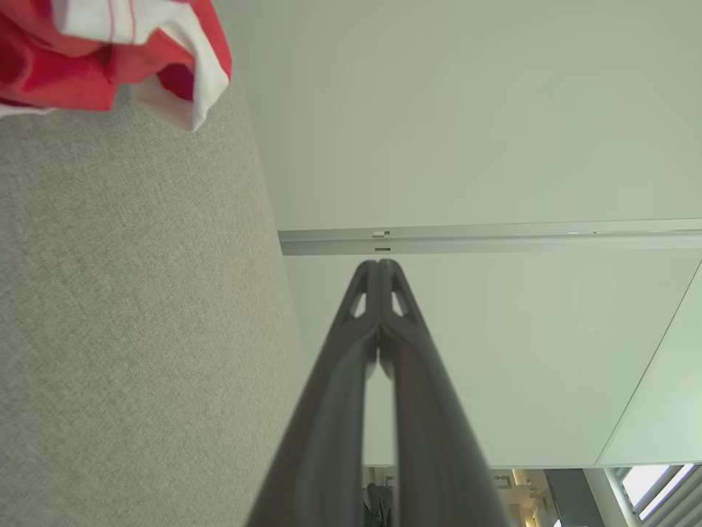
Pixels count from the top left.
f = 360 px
* **est. distance the garment at (44, 50) to the surface at (569, 422):** 1422 millimetres
* **est. distance the surface at (155, 318) to the surface at (165, 110):** 121 millimetres
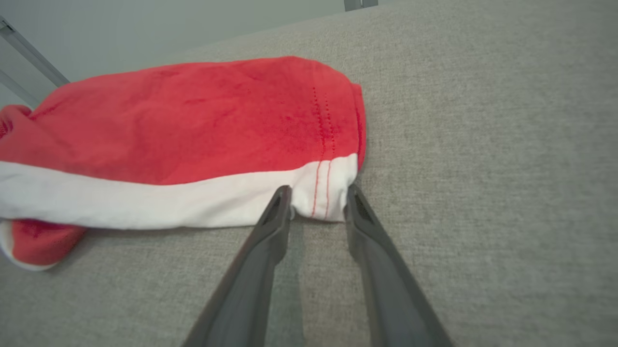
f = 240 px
* **est. distance the surface at (50, 194) to the garment at (193, 115):** 87 millimetres
* **est. distance the surface at (293, 185) to the surface at (289, 130):** 33 millimetres
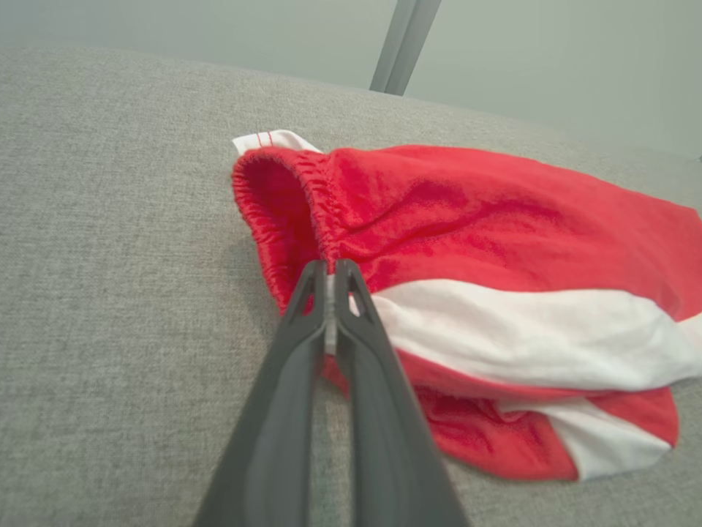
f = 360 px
* **est. distance the surface at (16, 227) to the garment at (510, 219):** 184 millimetres
* **est. distance the surface at (221, 349) to the surface at (431, 171):** 94 millimetres
